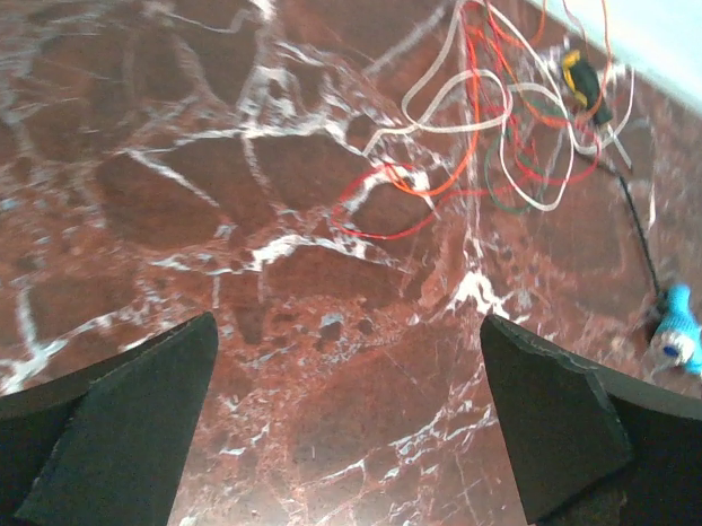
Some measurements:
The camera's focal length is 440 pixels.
From the camera's viewpoint, is the point at (x=158, y=408) closer in than the point at (x=457, y=31)? yep
Tell me how far into the scene the point at (x=655, y=255) sits, measured from the camera. approximately 0.498 m
Estimate the camera's range to the point at (x=217, y=510). approximately 0.261 m
How do the point at (x=172, y=292) and the point at (x=419, y=93) compare, which is closer to the camera? the point at (x=172, y=292)
Measure how far the point at (x=483, y=254) and the point at (x=217, y=510) are from each other. approximately 0.272 m
